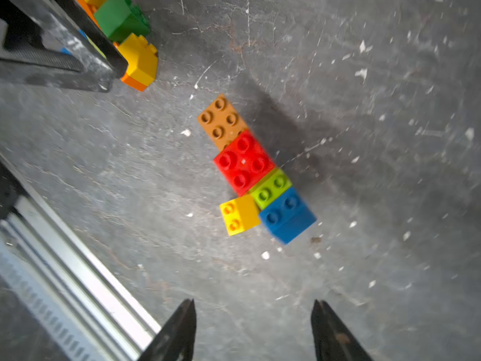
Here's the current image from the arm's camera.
Comparing the brown brick at (222, 120) with the blue brick at (287, 217), which one lies closer to the fingertips of the gripper?
the blue brick
Is my hand over to the right of the red brick at (244, 162)?
yes
To bring the lime brick at (271, 187) over to the brown brick at (222, 120), does the robot need to move it down or up in the image?
up
relative to the blue brick at (287, 217), is the red brick at (244, 162) down or up in the photo
up
Is it true that advancing the gripper 200 millimetres would make its fingertips undershoot the lime brick at (271, 187)?
no
